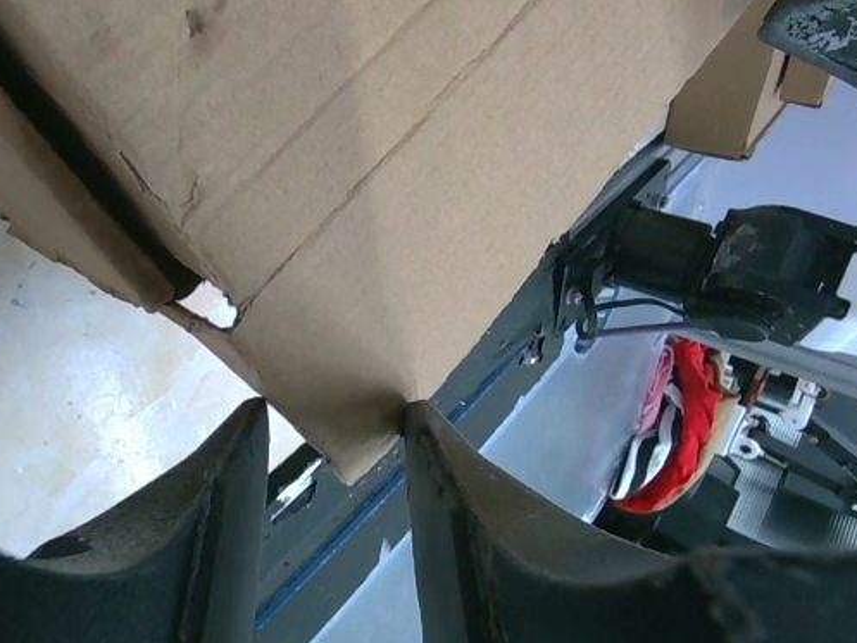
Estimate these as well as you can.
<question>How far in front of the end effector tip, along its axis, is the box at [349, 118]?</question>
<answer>Approximately 0.018 m</answer>
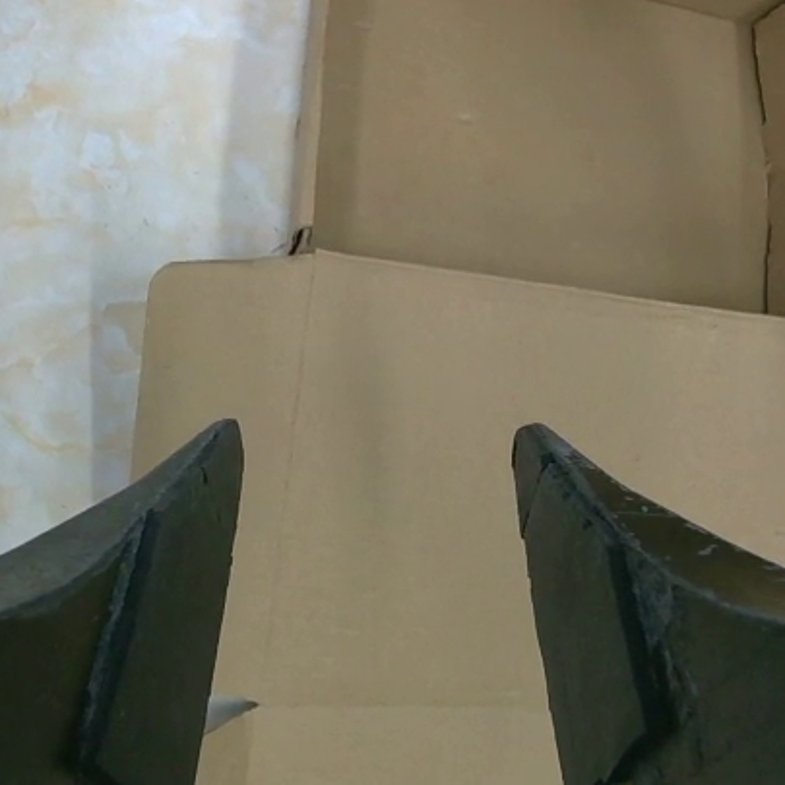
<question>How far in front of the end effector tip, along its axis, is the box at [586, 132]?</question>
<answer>Approximately 0.255 m</answer>
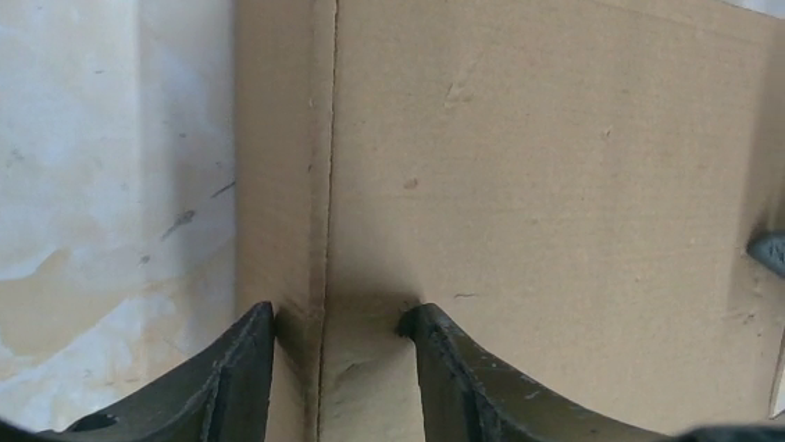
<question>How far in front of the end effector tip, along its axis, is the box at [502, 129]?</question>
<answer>Approximately 0.041 m</answer>
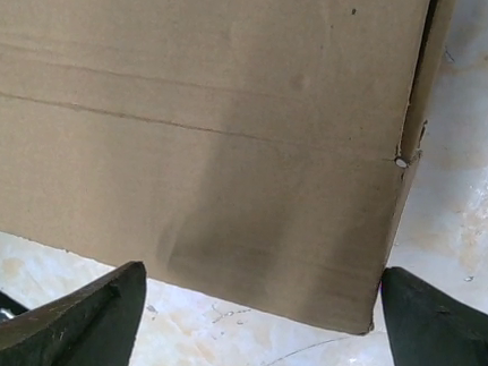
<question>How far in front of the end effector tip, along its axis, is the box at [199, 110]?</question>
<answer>Approximately 0.036 m</answer>
